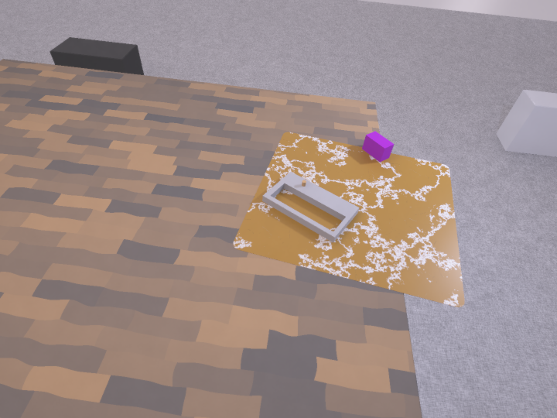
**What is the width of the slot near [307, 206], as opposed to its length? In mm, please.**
~44mm

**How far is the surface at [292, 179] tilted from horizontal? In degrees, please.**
~0°

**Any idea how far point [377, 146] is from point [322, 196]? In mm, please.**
~191mm

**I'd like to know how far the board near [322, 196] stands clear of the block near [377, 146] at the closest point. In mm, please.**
~165mm

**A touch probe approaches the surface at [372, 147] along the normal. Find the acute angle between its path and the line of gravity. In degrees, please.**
~90°

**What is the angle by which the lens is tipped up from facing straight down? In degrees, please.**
~43°

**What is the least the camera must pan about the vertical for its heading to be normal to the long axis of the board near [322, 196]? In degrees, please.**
~37°

